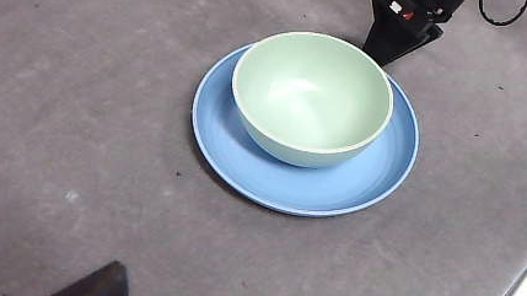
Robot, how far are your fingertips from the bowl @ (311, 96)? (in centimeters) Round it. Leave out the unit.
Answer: 42
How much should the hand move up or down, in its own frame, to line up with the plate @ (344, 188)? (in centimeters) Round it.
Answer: 13 down
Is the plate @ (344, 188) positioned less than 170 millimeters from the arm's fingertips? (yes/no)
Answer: No.
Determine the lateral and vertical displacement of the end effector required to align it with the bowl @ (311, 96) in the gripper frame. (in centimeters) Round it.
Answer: 2 left; 8 down
